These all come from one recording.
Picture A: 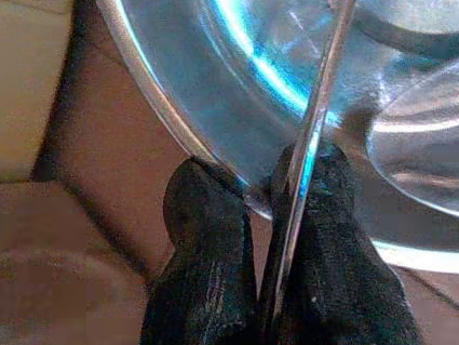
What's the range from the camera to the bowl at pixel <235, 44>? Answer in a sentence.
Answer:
The camera is 0.138 metres from the bowl at pixel <235, 44>.
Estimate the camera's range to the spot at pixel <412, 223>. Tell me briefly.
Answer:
Roughly 0.108 metres from the viewpoint.
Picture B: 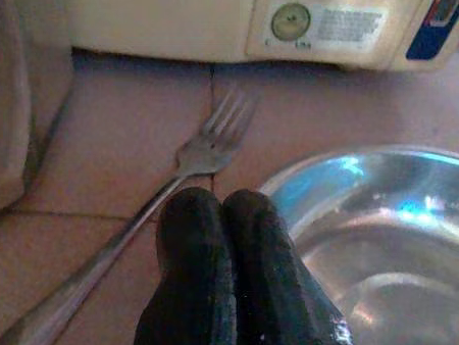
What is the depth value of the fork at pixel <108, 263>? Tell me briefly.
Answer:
About 0.152 metres.
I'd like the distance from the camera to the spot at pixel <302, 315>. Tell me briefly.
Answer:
0.060 metres, roughly.
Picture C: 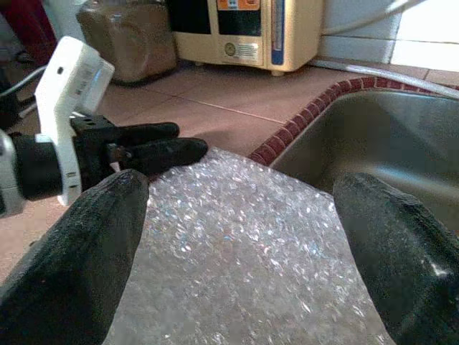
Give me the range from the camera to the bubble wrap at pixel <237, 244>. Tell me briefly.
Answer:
Somewhere near 0.159 metres.
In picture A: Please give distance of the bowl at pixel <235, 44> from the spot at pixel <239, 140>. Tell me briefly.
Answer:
0.039 metres
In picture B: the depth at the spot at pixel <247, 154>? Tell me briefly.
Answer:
Depth: 0.206 metres.
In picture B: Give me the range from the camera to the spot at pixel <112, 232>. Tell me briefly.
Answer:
0.163 metres.
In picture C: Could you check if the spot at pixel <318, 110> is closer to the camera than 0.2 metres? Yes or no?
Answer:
No.
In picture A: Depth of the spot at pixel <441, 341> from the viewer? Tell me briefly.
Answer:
About 0.128 metres from the camera.
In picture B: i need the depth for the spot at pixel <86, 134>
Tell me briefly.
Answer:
Estimated at 0.196 metres.
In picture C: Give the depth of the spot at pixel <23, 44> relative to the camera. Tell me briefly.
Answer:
0.551 metres.
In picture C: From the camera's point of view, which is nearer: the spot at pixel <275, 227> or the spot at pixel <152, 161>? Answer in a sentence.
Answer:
The nearer one is the spot at pixel <275, 227>.
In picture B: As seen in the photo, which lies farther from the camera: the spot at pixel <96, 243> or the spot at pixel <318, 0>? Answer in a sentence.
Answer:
My answer is the spot at pixel <318, 0>.
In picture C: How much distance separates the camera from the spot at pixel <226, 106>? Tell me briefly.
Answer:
0.376 metres or so.
